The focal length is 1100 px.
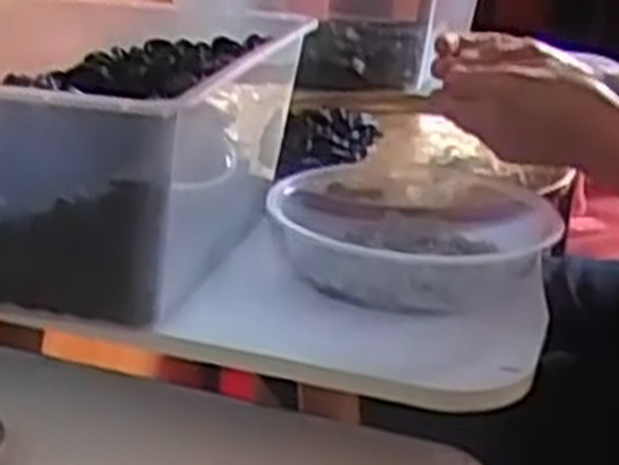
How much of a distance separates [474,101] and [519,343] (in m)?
0.236

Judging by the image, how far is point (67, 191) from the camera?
0.589 m

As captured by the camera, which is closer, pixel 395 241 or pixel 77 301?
pixel 77 301

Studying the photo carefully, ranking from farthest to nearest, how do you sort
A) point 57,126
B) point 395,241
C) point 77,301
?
point 395,241, point 77,301, point 57,126

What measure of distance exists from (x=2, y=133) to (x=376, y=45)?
63.6cm

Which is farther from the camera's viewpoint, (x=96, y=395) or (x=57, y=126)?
(x=96, y=395)

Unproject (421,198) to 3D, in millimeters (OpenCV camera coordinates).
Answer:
(87, -26, 870)

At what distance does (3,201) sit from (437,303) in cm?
26.5

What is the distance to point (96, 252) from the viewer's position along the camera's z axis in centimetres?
60.7

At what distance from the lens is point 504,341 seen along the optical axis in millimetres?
658

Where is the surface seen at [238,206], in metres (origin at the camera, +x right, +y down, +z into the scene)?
(-0.049, -0.018, 0.751)

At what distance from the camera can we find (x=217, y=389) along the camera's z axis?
71.3cm

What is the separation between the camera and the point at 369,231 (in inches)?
32.04

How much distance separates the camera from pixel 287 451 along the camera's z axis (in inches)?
25.67

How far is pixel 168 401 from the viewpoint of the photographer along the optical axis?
696mm

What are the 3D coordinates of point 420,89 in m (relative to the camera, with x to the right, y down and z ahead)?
(0.109, -0.142, 1.108)

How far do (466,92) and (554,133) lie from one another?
75 mm

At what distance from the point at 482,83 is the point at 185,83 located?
0.236 m

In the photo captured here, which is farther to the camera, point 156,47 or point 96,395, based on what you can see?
point 156,47

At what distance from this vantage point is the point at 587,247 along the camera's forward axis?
2687mm

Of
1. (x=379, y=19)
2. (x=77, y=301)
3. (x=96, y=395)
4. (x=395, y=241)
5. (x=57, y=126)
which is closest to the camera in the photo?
(x=57, y=126)

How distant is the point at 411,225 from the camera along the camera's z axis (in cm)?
78.9

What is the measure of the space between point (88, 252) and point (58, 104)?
90 mm
